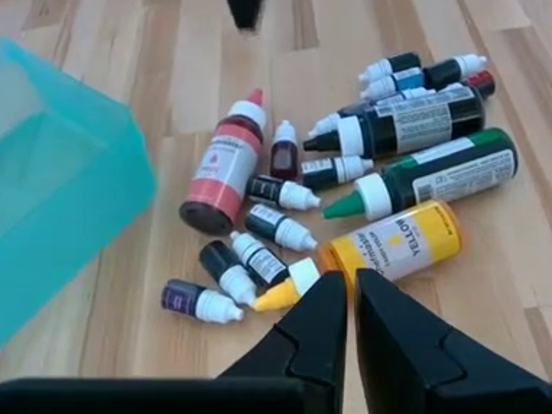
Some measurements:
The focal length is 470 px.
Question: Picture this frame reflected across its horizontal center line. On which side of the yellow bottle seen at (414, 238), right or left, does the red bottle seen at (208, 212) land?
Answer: left

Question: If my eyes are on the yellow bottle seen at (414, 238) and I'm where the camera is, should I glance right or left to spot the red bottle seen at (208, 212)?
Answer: left

